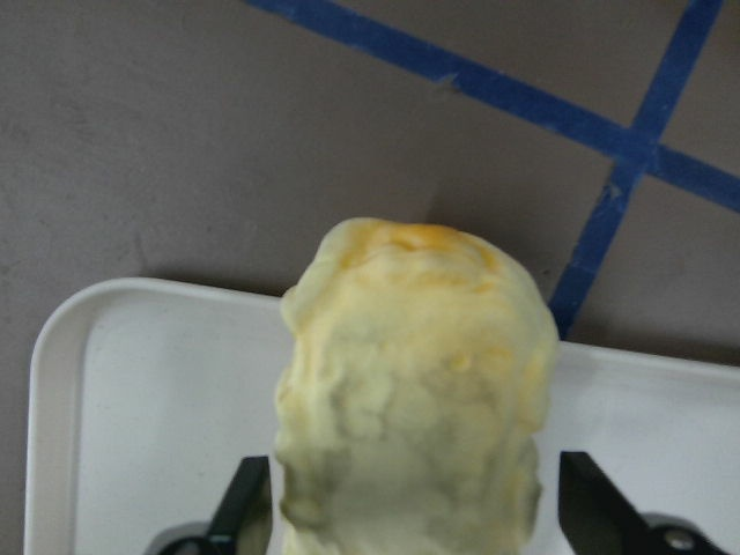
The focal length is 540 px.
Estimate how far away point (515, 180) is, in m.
0.17
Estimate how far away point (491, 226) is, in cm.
16.7
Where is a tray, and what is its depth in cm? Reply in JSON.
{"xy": [139, 382], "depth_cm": 17.4}
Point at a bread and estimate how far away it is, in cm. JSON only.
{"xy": [416, 369], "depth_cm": 12.2}
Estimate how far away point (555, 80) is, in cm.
16.0
